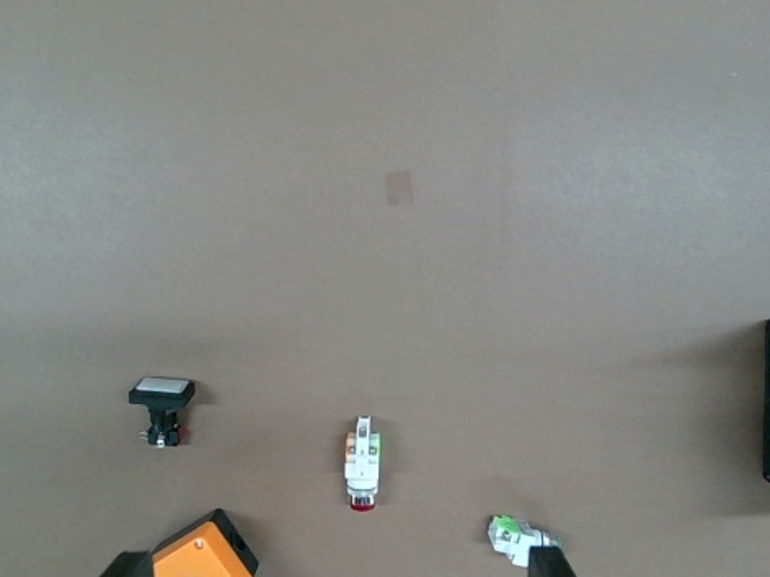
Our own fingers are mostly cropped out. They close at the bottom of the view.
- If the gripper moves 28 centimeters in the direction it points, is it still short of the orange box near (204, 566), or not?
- yes
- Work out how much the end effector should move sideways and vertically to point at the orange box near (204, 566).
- You'd go 14.4 centimeters left and 17.5 centimeters down.
